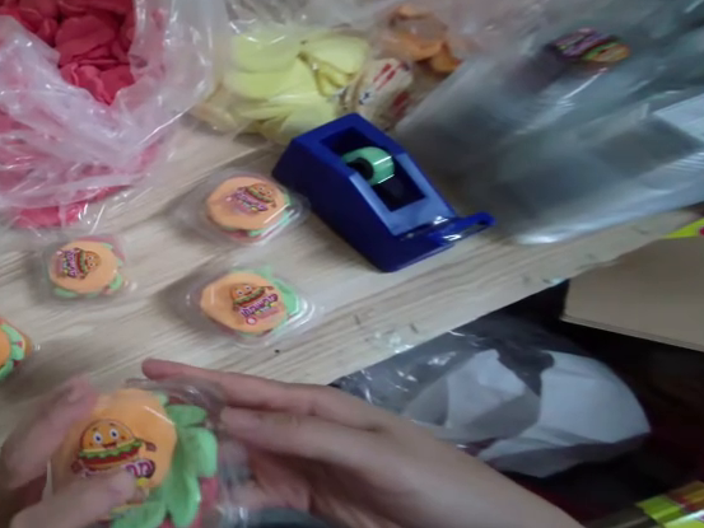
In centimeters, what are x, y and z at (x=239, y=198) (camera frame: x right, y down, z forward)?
(-7.2, -6.8, 32.4)

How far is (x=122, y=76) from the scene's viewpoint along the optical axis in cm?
32.7

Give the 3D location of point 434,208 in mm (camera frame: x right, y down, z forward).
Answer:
(53, -54, 377)

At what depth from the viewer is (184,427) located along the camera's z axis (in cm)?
16.5

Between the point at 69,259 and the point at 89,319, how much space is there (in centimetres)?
7.5

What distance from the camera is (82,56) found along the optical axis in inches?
12.02

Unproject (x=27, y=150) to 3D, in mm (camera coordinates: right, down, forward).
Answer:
(-208, -113, 226)

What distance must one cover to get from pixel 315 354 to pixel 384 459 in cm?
18.8

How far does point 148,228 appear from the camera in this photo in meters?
0.333

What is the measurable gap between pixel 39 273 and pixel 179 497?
9.33 inches

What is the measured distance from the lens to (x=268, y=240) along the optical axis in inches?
13.92

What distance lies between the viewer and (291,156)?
1.177ft

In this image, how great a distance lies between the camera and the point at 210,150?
0.379m

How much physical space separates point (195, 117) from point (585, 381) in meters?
0.846

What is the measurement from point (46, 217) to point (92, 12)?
26.5 centimetres

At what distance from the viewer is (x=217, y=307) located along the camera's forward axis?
0.975 ft

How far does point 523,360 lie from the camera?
3.183 feet
